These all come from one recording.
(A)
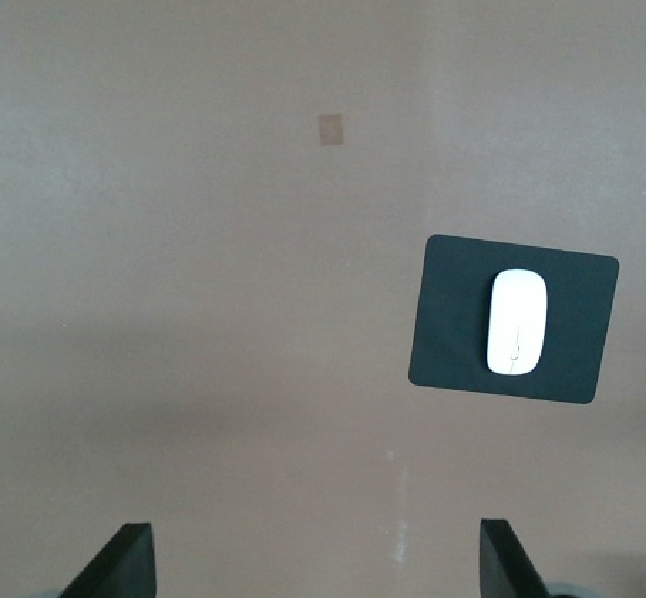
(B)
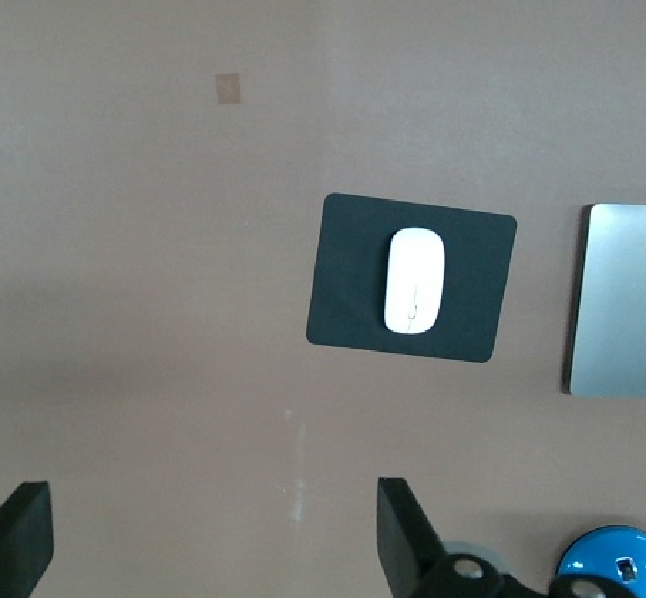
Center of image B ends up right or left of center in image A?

right

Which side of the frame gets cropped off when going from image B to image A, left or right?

right

